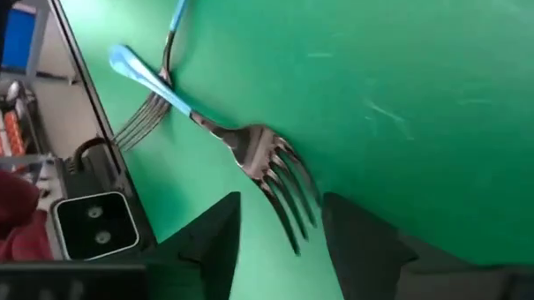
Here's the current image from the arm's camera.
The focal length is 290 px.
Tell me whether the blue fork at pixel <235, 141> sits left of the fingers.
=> Yes.
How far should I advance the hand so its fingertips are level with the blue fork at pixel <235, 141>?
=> Counting only the direction the gripper points, the blue fork at pixel <235, 141> is ahead of the jaw tips by 0.029 meters.
